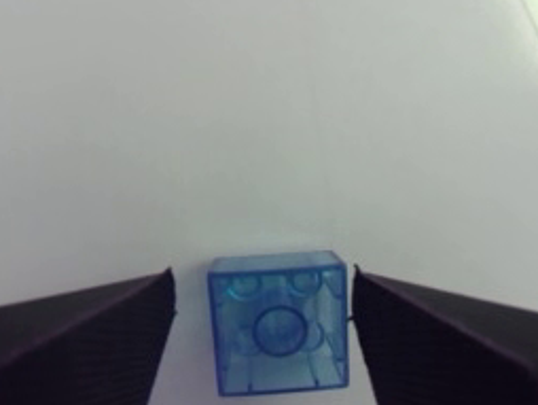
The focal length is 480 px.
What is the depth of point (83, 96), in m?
0.127
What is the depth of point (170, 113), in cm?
12.7
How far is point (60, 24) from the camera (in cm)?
12.7
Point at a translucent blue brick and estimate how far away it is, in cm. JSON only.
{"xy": [278, 295], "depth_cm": 10.6}
